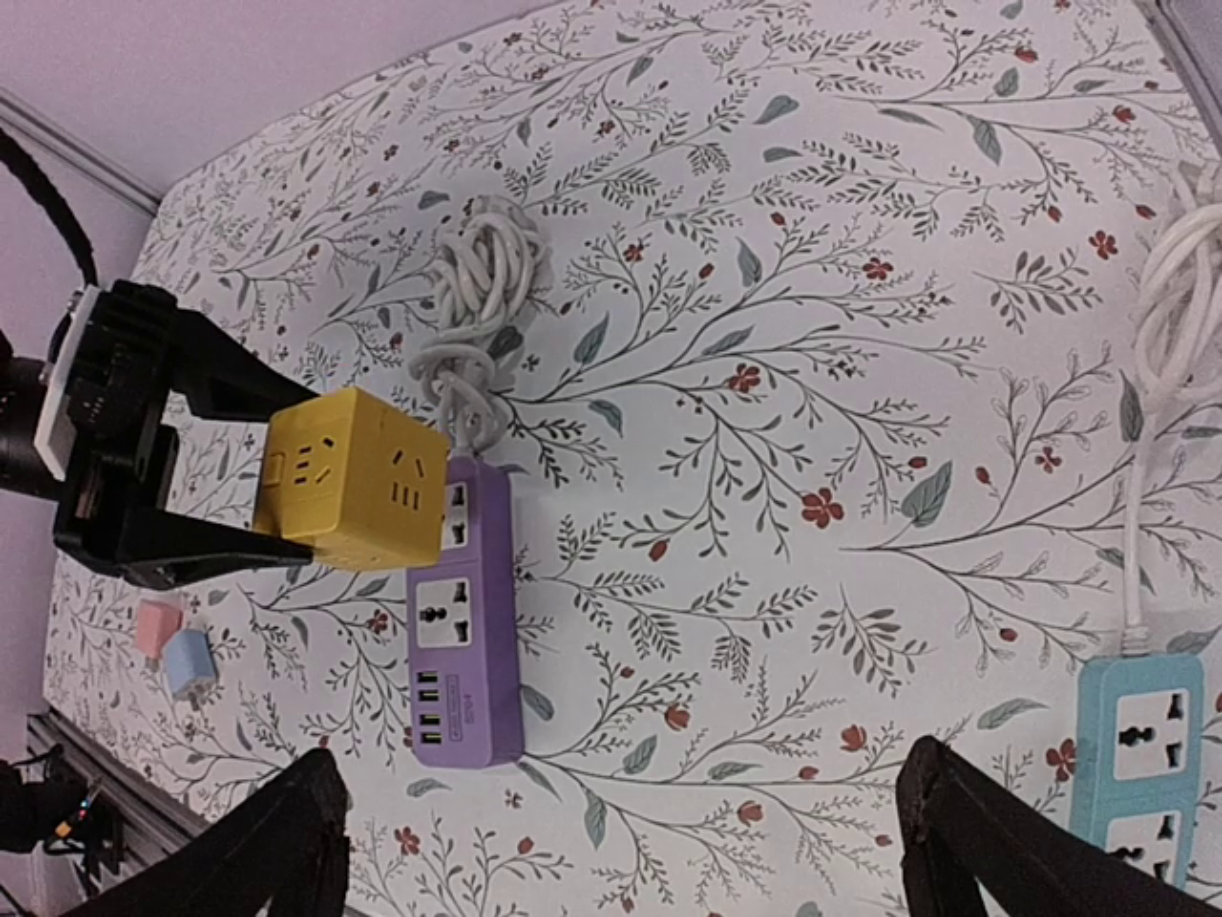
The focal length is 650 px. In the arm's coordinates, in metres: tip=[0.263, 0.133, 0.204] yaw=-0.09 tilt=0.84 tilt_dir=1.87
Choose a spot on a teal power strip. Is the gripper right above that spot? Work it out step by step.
Teal power strip: at (1142, 755)
Going straight down, the gripper lands at: (797, 702)
Error right in the image ≈ 0.146 m
Error up in the image ≈ -0.038 m
Image right, in the arm's axes = (cos(yaw), sin(yaw)) = (cos(-0.09), sin(-0.09)) = (0.996, -0.090)
Image up, in the arm's axes = (-sin(yaw), cos(yaw)) = (0.090, 0.996)
Move = error right · image right + error up · image up = 0.146 · (0.996, -0.090) + (-0.038) · (0.090, 0.996) = (0.142, -0.051) m
Target = tip + move = (0.263, 0.133) + (0.142, -0.051) = (0.405, 0.082) m
Distance to move = √(0.142² + (-0.051)²) = 0.151 m
Lined up (within 0.02 m)? 0.151 ≥ 0.02, so no
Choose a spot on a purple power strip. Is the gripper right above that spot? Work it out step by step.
Purple power strip: at (461, 621)
Going straight down, the gripper lands at: (797, 702)
Error right in the image ≈ -0.154 m
Error up in the image ≈ 0.042 m
Image right, in the arm's axes = (cos(yaw), sin(yaw)) = (cos(-0.09), sin(-0.09)) = (0.996, -0.090)
Image up, in the arm's axes = (-sin(yaw), cos(yaw)) = (0.090, 0.996)
Move = error right · image right + error up · image up = -0.154 · (0.996, -0.090) + 0.042 · (0.090, 0.996) = (-0.150, 0.056) m
Target = tip + move = (0.263, 0.133) + (-0.150, 0.056) = (0.113, 0.189) m
Distance to move = √((-0.150)² + 0.056²) = 0.160 m
Lined up (within 0.02 m)? 0.160 ≥ 0.02, so no
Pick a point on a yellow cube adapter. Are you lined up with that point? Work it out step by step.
Yellow cube adapter: at (350, 478)
Going straight down, the gripper lands at: (797, 702)
Error right in the image ≈ -0.132 m
Error up in the image ≈ 0.086 m
Image right, in the arm's axes = (cos(yaw), sin(yaw)) = (cos(-0.09), sin(-0.09)) = (0.996, -0.090)
Image up, in the arm's axes = (-sin(yaw), cos(yaw)) = (0.090, 0.996)
Move = error right · image right + error up · image up = -0.132 · (0.996, -0.090) + 0.086 · (0.090, 0.996) = (-0.124, 0.098) m
Target = tip + move = (0.263, 0.133) + (-0.124, 0.098) = (0.139, 0.231) m
Distance to move = √((-0.124)² + 0.098²) = 0.158 m
Lined up (within 0.02 m)? 0.158 ≥ 0.02, so no
